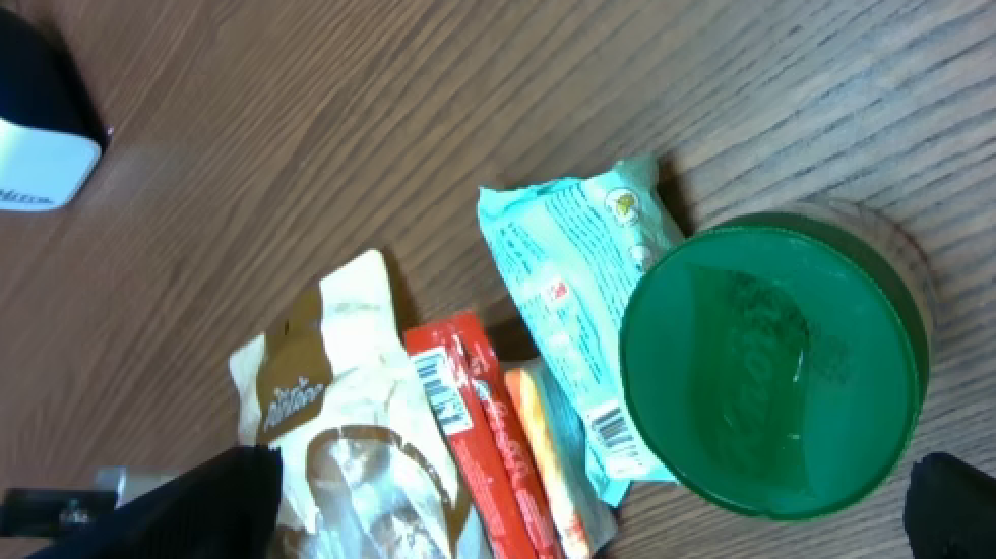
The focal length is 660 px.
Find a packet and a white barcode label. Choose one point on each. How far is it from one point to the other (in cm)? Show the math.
Packet: pixel (383, 547), depth ≈ 29.7 cm
White barcode label: pixel (431, 364), depth ≈ 24.8 cm
Gap across the image ≈ 9.8 cm
Depth gap = 29.7 − 24.8 = 4.9 cm
Straight-line distance = √(gap across the image² + depth gap²) = √(9.8² + 4.9²) = 11.0 cm
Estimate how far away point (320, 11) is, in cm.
31.4
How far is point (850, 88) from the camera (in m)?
0.204
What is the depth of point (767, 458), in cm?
14.2
